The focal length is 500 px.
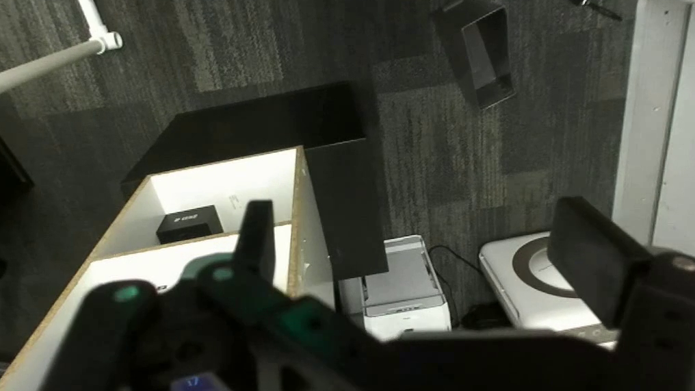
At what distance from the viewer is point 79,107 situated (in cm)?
138.2

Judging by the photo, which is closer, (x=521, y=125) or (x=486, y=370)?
(x=486, y=370)

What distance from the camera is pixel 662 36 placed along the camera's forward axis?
55.78 inches

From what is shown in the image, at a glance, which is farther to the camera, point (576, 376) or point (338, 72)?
point (338, 72)

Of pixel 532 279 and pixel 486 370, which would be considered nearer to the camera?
pixel 486 370

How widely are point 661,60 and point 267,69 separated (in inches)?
43.55

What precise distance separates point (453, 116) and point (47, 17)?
3.647 feet

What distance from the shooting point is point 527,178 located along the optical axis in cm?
156.9

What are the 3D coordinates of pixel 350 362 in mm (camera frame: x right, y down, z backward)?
(0, 27, -80)

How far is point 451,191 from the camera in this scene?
5.161 feet

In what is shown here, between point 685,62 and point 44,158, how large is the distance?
1838 millimetres

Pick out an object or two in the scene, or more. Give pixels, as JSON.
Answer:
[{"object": "shelf", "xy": [315, 231]}]

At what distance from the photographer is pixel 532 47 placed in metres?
1.40

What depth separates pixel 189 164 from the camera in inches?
40.52

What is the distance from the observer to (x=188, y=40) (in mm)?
1327

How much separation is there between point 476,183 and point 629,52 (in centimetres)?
54.9

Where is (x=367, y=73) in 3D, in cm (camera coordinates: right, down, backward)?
(5.5, -33.7, -139.7)

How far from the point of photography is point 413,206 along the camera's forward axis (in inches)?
62.41
